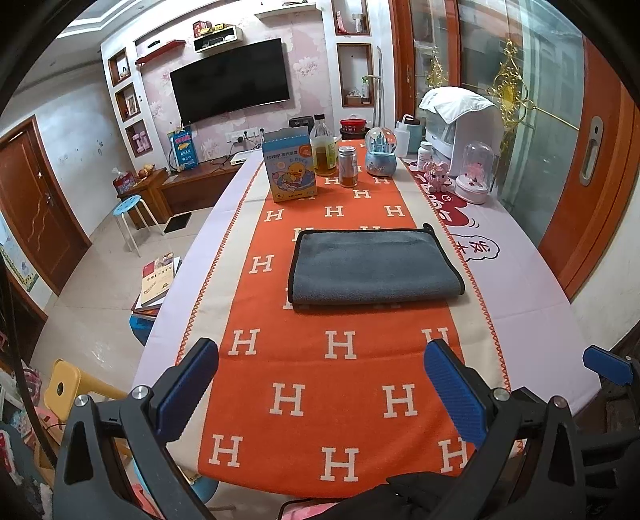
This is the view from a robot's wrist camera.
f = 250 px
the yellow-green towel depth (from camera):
Yellow-green towel not visible.
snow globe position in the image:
(380, 152)
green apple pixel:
Not in the image.
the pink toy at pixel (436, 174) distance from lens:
60.6 cm.
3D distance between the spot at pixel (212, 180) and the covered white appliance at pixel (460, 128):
209.5 cm.
